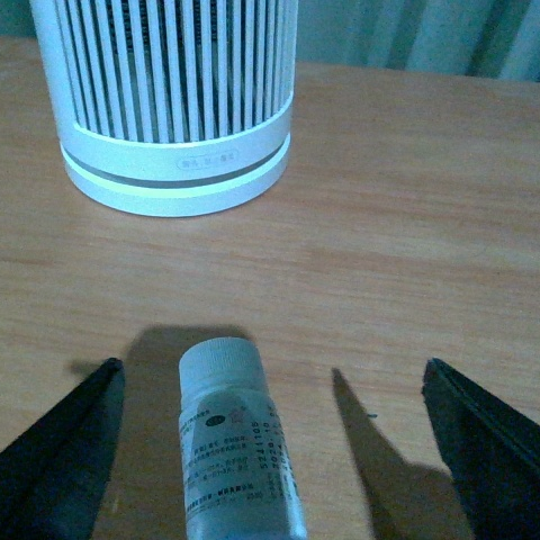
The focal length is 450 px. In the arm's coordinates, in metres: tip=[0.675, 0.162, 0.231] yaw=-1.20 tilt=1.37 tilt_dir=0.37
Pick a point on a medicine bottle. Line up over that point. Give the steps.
Medicine bottle: pixel (234, 451)
Where the gripper would land: (264, 439)
Error right in the picture: about -0.008 m
Error up in the picture: about -0.003 m
Picture right, in the arm's axes = (cos(yaw), sin(yaw)) = (cos(-1.20), sin(-1.20)) = (0.362, -0.932)
Picture up, in the arm's axes = (-sin(yaw), cos(yaw)) = (0.932, 0.362)
Move = error right * picture right + error up * picture up = -0.008 * (0.362, -0.932) + (-0.003) * (0.932, 0.362) = (-0.006, 0.006) m
Target = tip + move = (0.675, 0.162) + (-0.006, 0.006) = (0.669, 0.168) m
Length of the move = sqrt((-0.006)^2 + 0.006^2) = 0.008 m
Lined up before moving (within 0.02 m)? 0.008 < 0.02, so yes
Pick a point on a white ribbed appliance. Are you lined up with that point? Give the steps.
White ribbed appliance: pixel (171, 102)
Where the gripper would land: (264, 439)
Error right in the picture: about -0.036 m
Error up in the picture: about 0.131 m
Picture right, in the arm's axes = (cos(yaw), sin(yaw)) = (cos(-1.20), sin(-1.20)) = (0.362, -0.932)
Picture up, in the arm's axes = (-sin(yaw), cos(yaw)) = (0.932, 0.362)
Move = error right * picture right + error up * picture up = -0.036 * (0.362, -0.932) + 0.131 * (0.932, 0.362) = (0.109, 0.081) m
Target = tip + move = (0.675, 0.162) + (0.109, 0.081) = (0.784, 0.243) m
Length of the move = sqrt(0.109^2 + 0.081^2) = 0.136 m
Lined up (within 0.02 m)? 0.136 >= 0.02, so no
